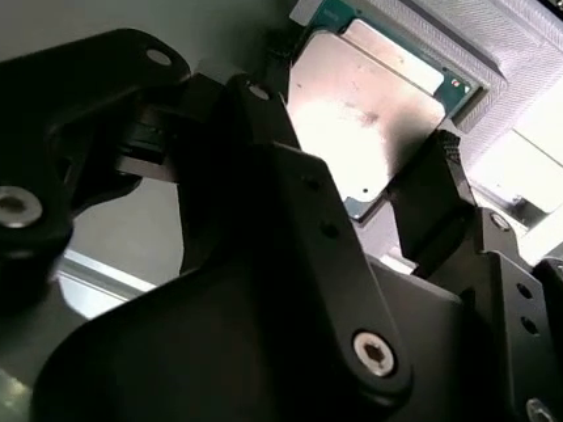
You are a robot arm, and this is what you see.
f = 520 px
Find the cpu. Give the pixel, then the depth in cm.
x=375, y=97, 13.8cm
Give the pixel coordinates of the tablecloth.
I'd need a view that shows the tablecloth, and this one doesn't.
